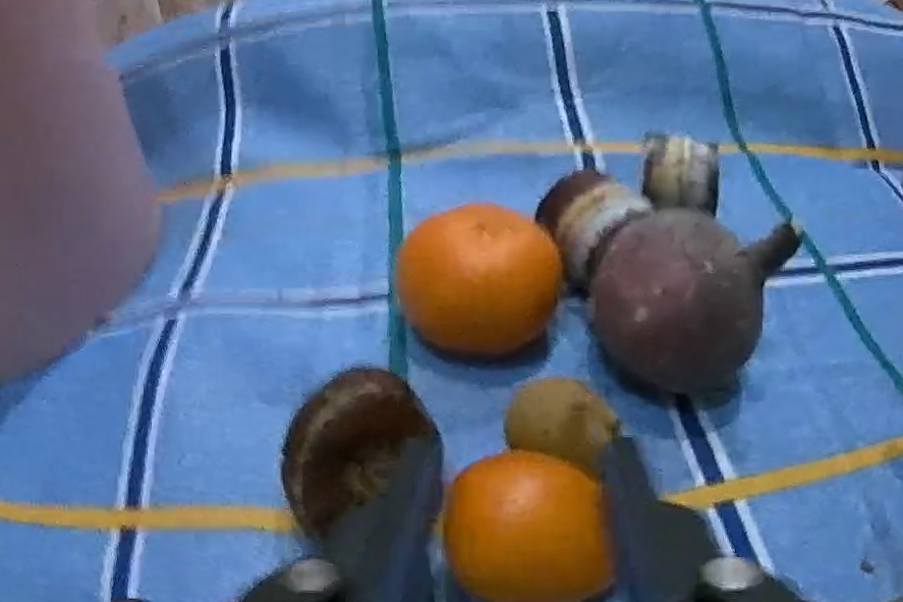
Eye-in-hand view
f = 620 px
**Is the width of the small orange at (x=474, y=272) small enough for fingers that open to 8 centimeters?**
yes

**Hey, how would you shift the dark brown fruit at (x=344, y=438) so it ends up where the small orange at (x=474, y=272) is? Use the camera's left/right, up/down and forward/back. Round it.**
3 centimeters to the right, 4 centimeters up, 3 centimeters forward

